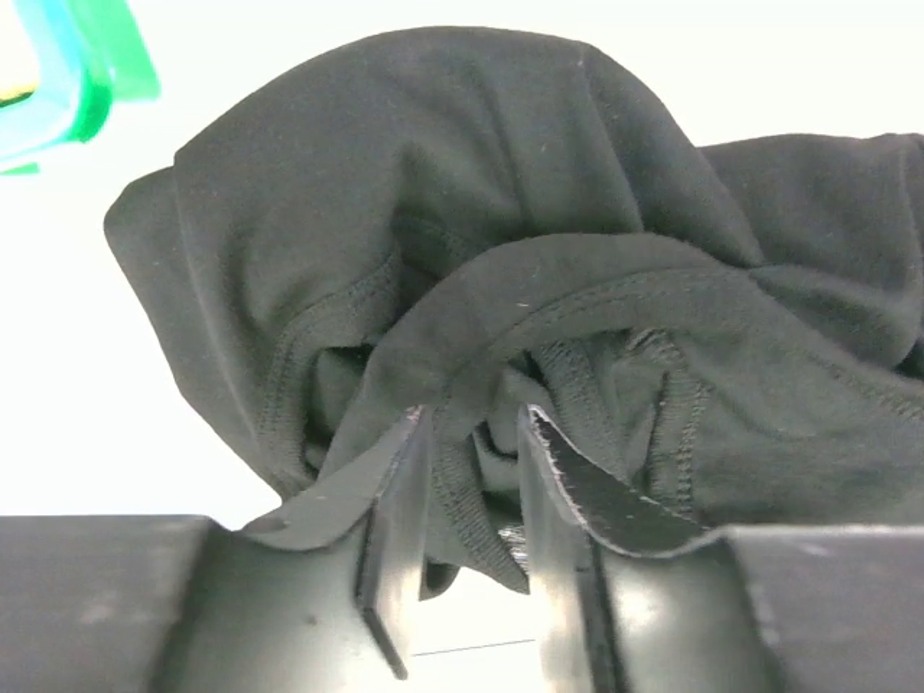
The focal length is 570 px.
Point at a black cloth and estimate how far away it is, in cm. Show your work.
Position in the image: (464, 223)
Edge pixels: (514, 32), (514, 588)
Size in the image = 588 − 32 = 556 px
Actual size ≈ 17.0 cm
Depth = focal length × actual size / size in the image = 570 × 17.0 / 556 = 17.4 cm
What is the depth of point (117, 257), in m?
0.171
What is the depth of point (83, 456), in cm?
24.3
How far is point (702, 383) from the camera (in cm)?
16.3
